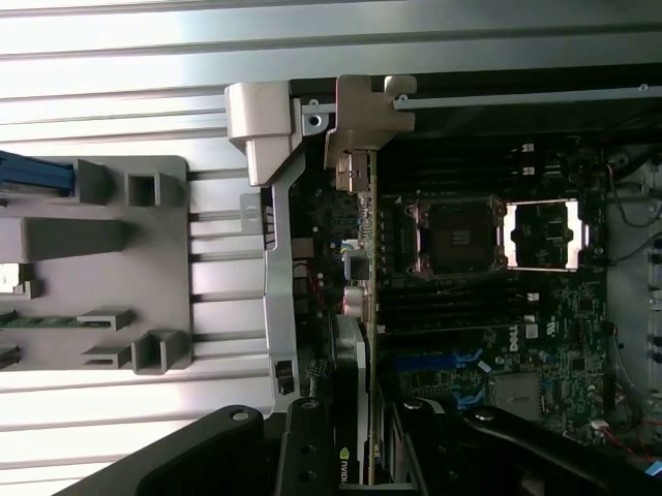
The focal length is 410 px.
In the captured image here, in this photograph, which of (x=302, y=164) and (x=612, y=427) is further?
(x=612, y=427)

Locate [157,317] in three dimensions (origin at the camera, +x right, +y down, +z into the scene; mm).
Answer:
(-168, 63, 396)

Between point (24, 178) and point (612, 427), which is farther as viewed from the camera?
point (612, 427)

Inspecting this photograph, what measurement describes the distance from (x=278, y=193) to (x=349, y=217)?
0.470ft

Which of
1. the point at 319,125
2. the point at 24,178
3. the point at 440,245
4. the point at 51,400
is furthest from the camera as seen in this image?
the point at 51,400

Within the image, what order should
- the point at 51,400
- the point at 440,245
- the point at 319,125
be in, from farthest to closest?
the point at 51,400 > the point at 440,245 > the point at 319,125

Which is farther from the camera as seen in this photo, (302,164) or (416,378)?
(416,378)

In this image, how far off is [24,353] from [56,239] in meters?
0.19

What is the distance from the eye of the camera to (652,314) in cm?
40.7

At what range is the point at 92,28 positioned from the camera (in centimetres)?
37.8

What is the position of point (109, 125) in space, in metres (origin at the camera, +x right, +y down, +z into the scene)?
(-0.211, -0.122, 0.386)

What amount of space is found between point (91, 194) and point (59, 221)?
88 mm

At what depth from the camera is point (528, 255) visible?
38.4 centimetres

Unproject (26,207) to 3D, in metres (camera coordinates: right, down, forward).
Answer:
(-0.289, -0.044, 0.383)

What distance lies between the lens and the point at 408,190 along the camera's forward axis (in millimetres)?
375

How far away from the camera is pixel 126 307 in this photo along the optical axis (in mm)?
394

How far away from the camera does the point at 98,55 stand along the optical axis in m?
0.38

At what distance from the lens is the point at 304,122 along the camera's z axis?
0.23 meters

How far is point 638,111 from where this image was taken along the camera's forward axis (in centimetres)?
26.9

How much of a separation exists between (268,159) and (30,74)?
31.5 centimetres

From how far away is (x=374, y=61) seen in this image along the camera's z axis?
384mm

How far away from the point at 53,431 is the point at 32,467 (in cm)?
4.4

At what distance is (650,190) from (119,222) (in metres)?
0.52
